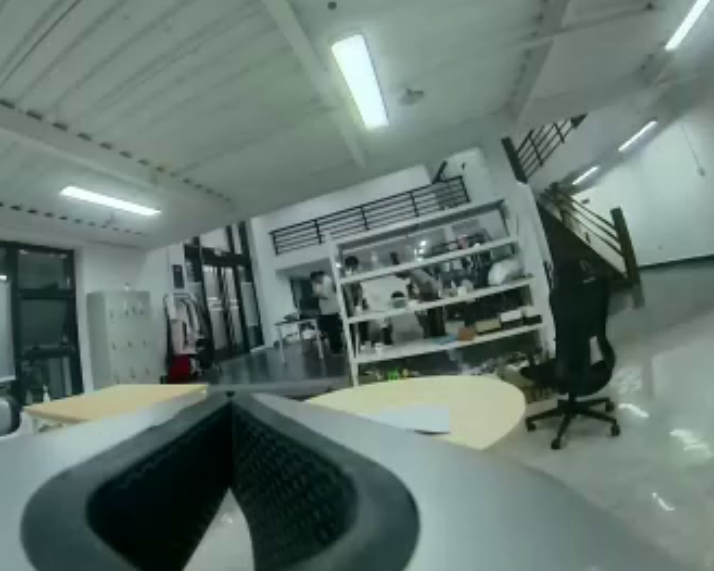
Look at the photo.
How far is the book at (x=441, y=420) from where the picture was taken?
3.9 ft

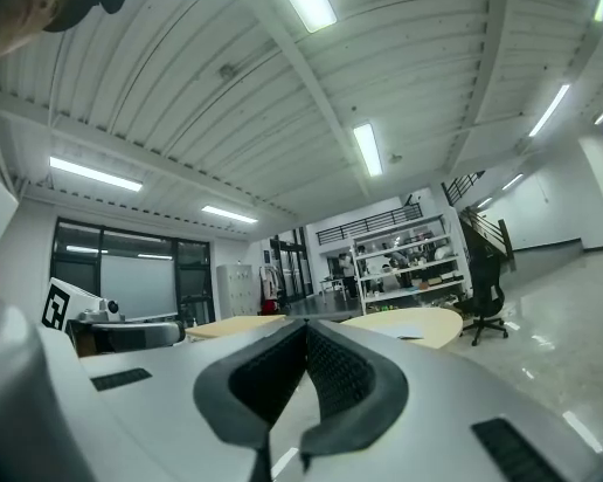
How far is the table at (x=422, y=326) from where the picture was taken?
3.1 ft

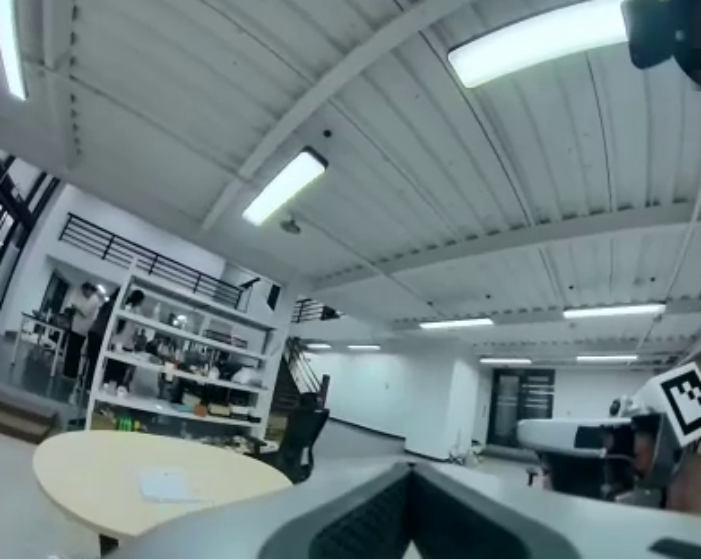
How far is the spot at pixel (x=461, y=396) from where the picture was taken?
16.0 ft

